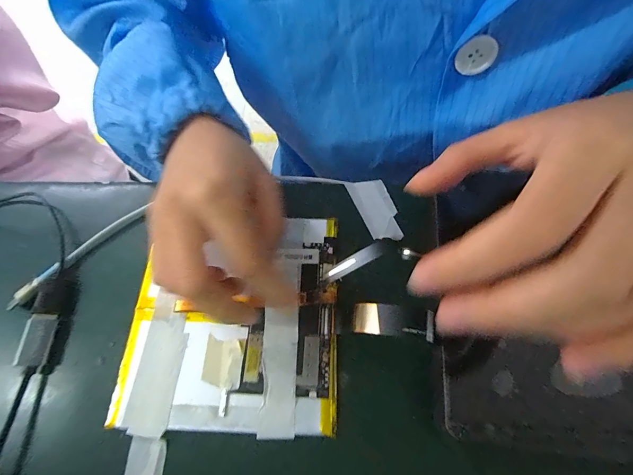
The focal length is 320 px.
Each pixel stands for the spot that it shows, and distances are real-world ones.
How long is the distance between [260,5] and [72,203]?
0.20m

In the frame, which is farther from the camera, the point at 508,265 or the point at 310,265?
the point at 310,265

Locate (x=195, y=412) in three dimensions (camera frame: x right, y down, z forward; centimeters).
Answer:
(-6.6, 9.6, 17.4)

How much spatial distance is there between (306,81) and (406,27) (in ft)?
0.22

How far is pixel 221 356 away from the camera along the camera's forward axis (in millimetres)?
186

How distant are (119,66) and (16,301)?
0.16 metres

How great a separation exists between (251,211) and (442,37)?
13.3cm

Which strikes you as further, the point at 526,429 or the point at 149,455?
the point at 526,429

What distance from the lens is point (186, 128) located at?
190 mm

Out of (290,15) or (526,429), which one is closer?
(290,15)

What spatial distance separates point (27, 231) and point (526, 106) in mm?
340

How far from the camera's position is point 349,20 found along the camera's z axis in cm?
17.4

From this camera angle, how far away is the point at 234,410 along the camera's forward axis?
0.17 metres

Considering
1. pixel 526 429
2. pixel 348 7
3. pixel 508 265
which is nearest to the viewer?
pixel 508 265

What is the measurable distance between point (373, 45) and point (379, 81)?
0.068ft

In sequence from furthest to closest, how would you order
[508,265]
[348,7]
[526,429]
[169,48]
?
[526,429]
[169,48]
[348,7]
[508,265]

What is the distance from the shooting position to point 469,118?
0.615ft

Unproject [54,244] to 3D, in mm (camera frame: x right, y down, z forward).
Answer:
(-198, 5, 241)

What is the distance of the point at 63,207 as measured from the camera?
24.0 cm

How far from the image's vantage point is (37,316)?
7.52 inches

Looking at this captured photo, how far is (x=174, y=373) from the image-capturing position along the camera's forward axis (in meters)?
0.18

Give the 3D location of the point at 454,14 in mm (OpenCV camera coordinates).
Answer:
(65, -106, 151)

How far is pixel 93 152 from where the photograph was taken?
63.2 centimetres
